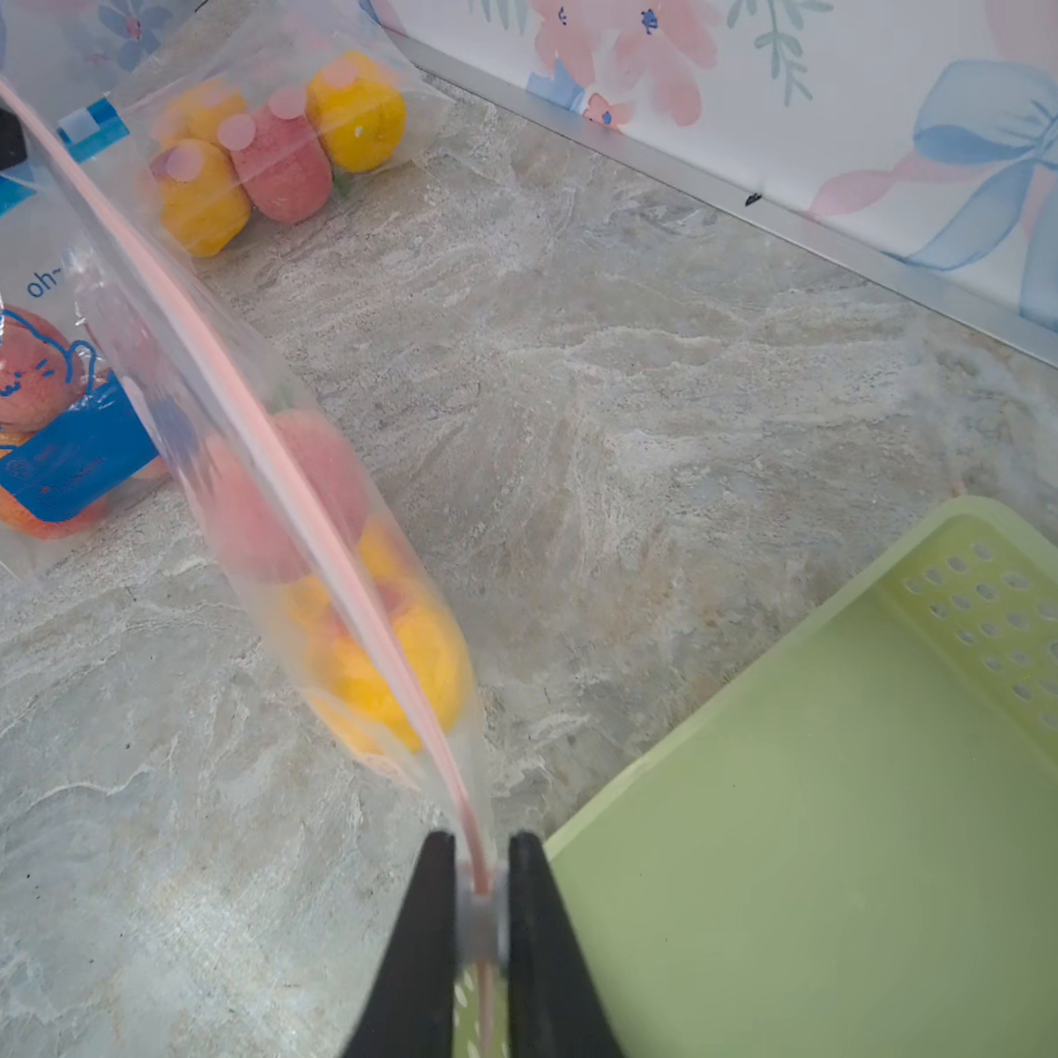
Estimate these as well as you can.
The true width of the yellow fruit at (x=359, y=112) is 0.060 meters.
From the viewpoint of this photo, the yellow fruit at (x=359, y=112) is 0.391 meters away.
The distance from the yellow fruit at (x=359, y=112) to the light green perforated basket at (x=905, y=861) is 0.502 meters.
